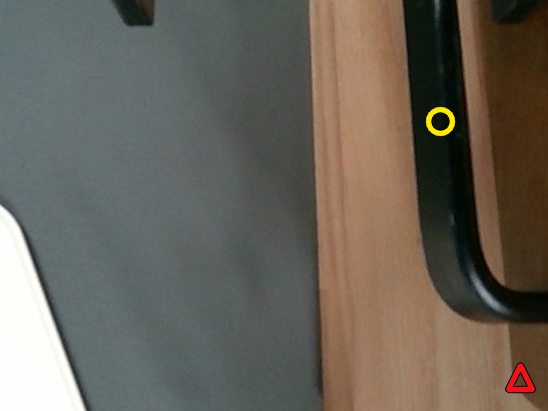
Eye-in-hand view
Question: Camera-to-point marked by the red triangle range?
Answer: 0.151 metres

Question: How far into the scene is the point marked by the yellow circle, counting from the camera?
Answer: 0.127 metres

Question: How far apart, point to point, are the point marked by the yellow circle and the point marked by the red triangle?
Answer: 0.075 metres

